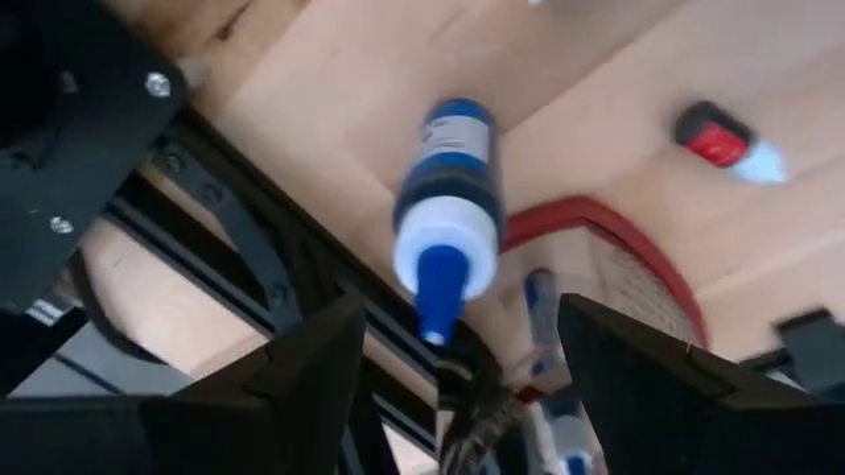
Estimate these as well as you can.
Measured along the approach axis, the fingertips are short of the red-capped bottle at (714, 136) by 80 mm.
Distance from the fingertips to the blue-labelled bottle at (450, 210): 28 mm.
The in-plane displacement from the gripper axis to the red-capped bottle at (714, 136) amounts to 107 mm right and 37 mm up.
